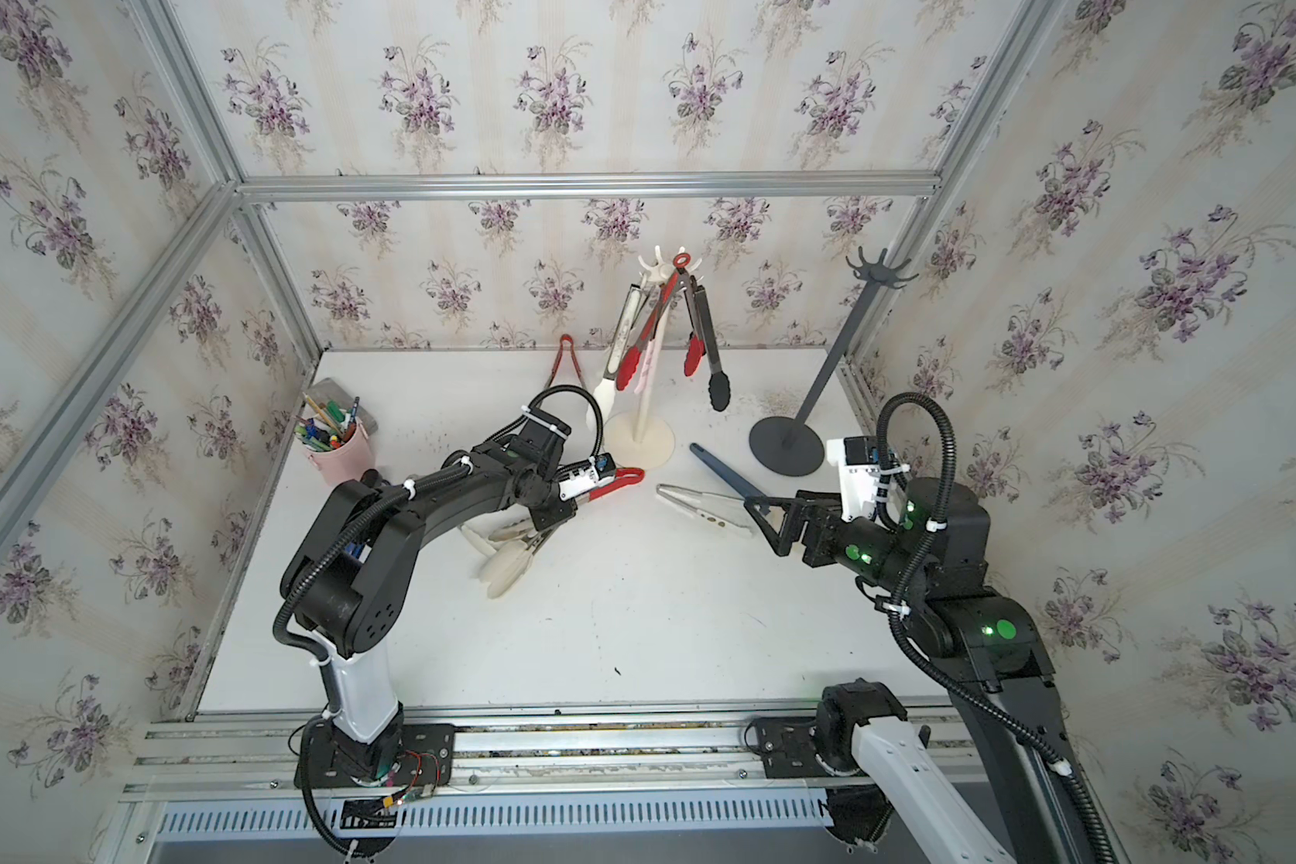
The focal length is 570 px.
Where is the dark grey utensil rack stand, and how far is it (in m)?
(773, 441), 1.104 m
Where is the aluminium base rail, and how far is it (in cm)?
(684, 770), 73.9 cm
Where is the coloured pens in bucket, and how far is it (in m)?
(327, 426), 0.978 m
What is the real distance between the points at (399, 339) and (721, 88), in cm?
79.7
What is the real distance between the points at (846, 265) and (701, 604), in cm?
54.2
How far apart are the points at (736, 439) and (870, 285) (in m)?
0.402
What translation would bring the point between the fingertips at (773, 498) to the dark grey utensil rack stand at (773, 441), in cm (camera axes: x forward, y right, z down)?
40.2, 14.6, -4.4
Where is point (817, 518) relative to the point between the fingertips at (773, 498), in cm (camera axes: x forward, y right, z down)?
-10.2, 1.0, 0.3
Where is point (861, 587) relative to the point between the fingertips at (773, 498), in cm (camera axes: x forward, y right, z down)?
-10.1, 5.8, 7.7
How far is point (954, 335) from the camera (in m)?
0.988
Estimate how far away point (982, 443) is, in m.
0.922
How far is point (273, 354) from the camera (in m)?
1.115
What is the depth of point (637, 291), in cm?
76.3
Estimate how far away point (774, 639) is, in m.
0.852
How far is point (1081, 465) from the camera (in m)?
0.750
